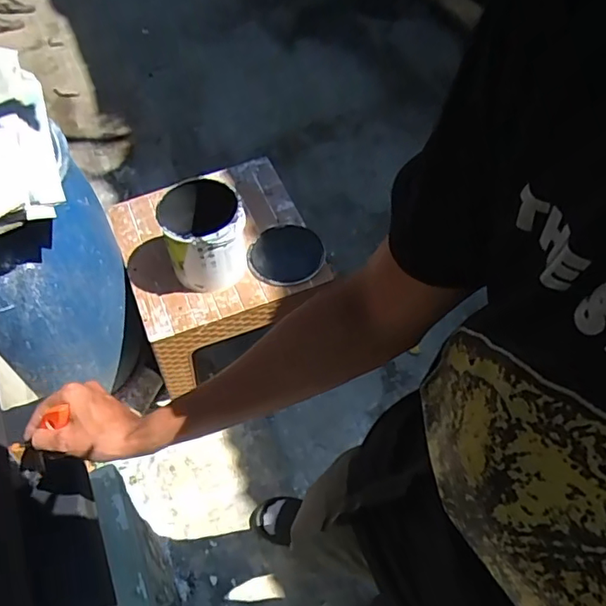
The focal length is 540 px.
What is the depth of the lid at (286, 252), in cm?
130.4
